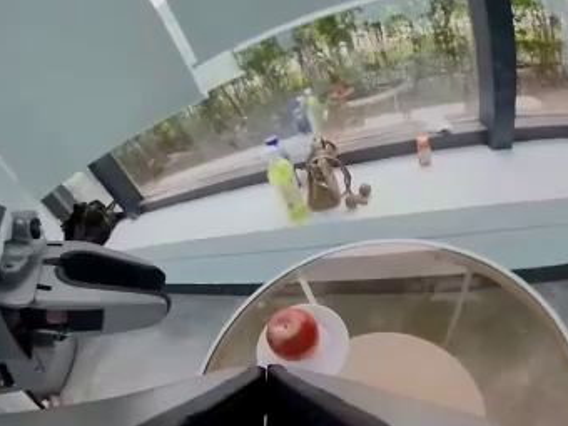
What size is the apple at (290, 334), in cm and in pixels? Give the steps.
True size ≈ 8.0 cm
Opposite edges: (269, 345), (315, 322)
Size in the image = √((315 − 269)² + (345 − 322)²) = 51 px
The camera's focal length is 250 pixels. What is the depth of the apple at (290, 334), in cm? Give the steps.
Depth = focal length × true size ÷ size in the image = 250 × 8.0 ÷ 51 = 39.2 cm
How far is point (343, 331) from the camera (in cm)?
40.0
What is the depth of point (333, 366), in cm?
35.5
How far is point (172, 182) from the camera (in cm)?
137.8
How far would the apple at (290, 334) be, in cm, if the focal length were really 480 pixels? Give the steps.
Depth = focal length × true size ÷ size in the image = 480 × 8.0 ÷ 51 = 75.3 cm
